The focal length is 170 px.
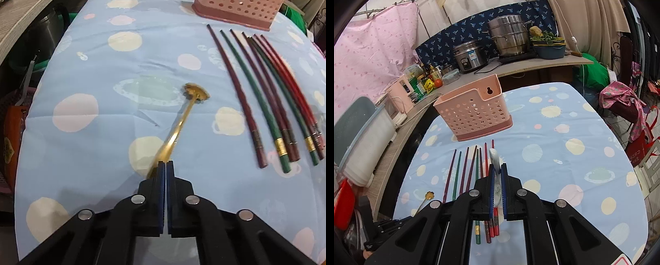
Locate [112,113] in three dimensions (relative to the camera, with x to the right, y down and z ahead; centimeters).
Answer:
(-4.6, -1.7, 15.2)

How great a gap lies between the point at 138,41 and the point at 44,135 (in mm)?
161

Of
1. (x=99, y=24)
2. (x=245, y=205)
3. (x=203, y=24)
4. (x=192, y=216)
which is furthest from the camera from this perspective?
(x=203, y=24)

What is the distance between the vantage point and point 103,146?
0.455ft

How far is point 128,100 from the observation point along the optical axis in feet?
0.526

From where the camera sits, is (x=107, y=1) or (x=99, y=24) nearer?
(x=99, y=24)

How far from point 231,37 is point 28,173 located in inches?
13.01

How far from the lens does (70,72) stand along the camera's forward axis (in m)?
0.167

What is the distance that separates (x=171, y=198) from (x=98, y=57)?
17.6 centimetres

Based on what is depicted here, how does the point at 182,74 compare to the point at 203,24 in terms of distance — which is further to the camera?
the point at 203,24

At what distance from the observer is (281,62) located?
0.746 ft

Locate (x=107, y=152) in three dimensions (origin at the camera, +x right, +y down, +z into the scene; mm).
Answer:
(-46, 17, 137)

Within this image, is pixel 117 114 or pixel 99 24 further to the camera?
pixel 99 24

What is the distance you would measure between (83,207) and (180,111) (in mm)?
122

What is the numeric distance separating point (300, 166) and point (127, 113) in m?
0.204

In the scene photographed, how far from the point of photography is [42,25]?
327mm

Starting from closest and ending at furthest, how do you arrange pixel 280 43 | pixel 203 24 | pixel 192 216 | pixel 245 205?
pixel 192 216, pixel 245 205, pixel 203 24, pixel 280 43

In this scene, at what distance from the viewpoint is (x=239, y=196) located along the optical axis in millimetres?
134

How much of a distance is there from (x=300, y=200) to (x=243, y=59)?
0.204 metres

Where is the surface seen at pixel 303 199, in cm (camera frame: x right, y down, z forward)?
(15.9, 8.0, 13.5)

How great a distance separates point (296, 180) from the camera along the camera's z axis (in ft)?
0.474

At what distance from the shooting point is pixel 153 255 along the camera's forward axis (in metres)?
0.106

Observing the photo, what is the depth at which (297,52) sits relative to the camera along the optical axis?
0.868ft
